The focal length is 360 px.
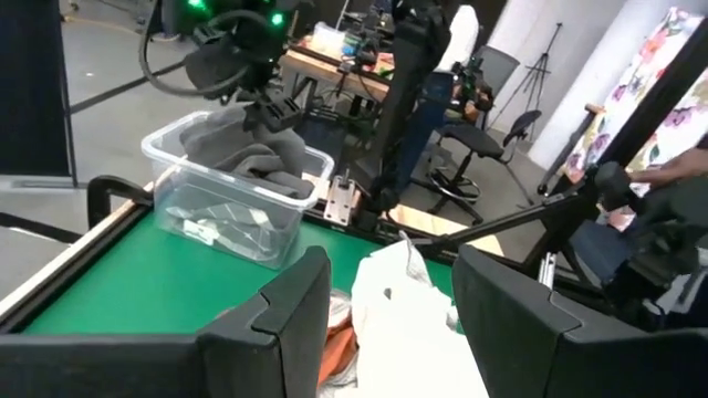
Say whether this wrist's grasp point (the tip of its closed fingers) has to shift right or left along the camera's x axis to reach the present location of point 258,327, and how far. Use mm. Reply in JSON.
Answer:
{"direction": "left", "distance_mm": 27}

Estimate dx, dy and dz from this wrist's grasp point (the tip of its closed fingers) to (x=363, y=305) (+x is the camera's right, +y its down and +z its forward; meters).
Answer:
(-0.003, 0.109, 0.336)

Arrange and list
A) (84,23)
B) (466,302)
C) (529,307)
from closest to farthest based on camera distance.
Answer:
(529,307)
(466,302)
(84,23)

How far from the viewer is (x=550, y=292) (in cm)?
7.3

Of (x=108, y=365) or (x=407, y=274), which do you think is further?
(x=407, y=274)

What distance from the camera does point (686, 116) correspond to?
182.4 centimetres

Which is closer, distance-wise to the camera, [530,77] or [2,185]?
[2,185]

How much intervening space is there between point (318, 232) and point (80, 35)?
383.0cm

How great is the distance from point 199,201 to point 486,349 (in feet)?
1.67

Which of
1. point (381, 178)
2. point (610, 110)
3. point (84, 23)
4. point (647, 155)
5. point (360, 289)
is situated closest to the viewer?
point (360, 289)

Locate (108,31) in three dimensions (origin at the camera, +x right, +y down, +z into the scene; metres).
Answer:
(-2.478, -1.705, 3.525)

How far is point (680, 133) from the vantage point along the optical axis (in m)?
1.84

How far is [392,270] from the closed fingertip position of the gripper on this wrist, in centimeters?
42.7

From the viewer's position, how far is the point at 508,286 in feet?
0.25

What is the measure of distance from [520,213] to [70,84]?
301.4cm

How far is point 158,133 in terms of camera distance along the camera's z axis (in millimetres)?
525

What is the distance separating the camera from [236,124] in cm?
53.4

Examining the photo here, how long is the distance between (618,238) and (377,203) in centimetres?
185.9

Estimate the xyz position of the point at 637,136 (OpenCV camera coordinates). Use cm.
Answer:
(46.0, -10.9, 58.1)

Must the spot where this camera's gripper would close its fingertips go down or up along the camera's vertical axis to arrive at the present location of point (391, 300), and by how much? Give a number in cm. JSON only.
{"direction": "down", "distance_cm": 11.0}

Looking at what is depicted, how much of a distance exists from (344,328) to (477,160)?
136.88 inches

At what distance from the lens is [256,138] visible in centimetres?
54.1

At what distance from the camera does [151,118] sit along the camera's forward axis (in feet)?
7.99

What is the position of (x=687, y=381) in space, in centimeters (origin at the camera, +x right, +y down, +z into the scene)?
(3.5, 1.9, 3.7)

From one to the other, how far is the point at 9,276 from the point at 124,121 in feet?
4.50

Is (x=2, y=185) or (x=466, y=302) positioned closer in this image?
(x=466, y=302)

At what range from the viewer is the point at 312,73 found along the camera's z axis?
1776 millimetres
